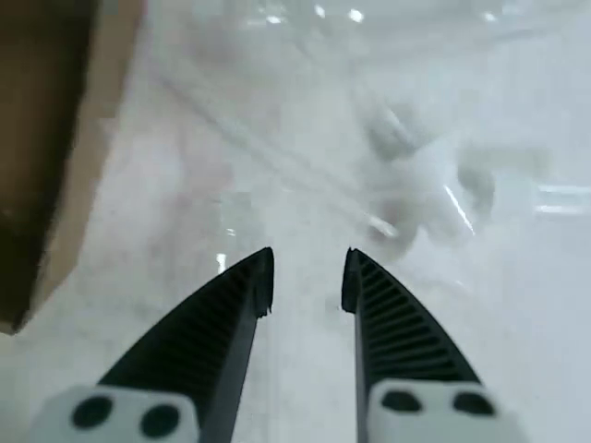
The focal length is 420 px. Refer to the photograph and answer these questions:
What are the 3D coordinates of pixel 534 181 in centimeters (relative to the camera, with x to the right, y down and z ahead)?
(11.1, -1.7, 19.3)

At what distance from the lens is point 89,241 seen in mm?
185

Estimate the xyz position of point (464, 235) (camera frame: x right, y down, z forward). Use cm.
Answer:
(7.6, 0.7, 18.7)

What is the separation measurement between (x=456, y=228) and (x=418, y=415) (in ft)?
0.410

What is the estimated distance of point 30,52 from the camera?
16.1 cm

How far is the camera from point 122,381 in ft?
0.275

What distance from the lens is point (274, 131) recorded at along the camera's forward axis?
0.594ft

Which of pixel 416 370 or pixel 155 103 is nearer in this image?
pixel 416 370

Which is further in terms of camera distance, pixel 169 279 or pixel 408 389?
pixel 169 279

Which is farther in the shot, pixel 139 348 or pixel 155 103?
pixel 155 103

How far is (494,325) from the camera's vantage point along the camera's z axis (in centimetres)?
22.3

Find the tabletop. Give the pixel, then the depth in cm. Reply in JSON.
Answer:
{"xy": [536, 369], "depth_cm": 23.5}

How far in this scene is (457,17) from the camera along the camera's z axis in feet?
0.579

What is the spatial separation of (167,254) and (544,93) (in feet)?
0.609

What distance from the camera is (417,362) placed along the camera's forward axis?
8.9 centimetres

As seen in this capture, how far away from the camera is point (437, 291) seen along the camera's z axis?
213 millimetres

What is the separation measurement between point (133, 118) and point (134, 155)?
0.050 ft

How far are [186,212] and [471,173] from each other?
12.8 cm
